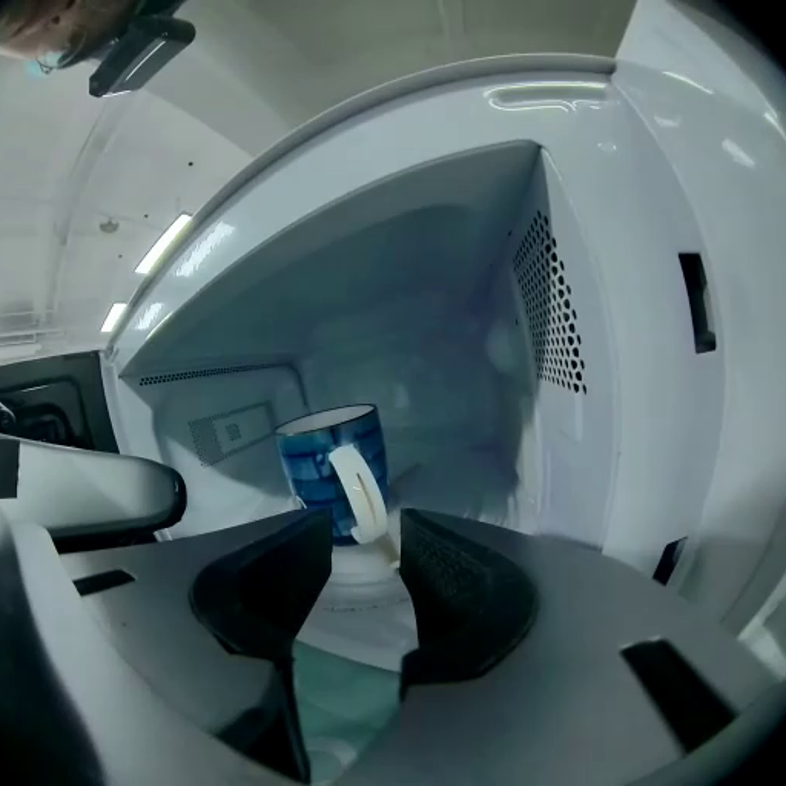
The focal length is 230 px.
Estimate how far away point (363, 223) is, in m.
0.06
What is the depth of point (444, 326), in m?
0.28
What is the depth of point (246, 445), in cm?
28.7
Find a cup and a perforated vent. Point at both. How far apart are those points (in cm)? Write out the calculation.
Cup: pixel (332, 452), depth ≈ 13.0 cm
Perforated vent: pixel (541, 269), depth ≈ 6.1 cm
Difference across the image ≈ 10.8 cm
Depth difference = 13.0 - 6.1 = 6.9 cm
Total distance = sqrt(difference across the image^2 + depth difference^2) = sqrt(10.8^2 + 6.9^2) = 12.8 cm
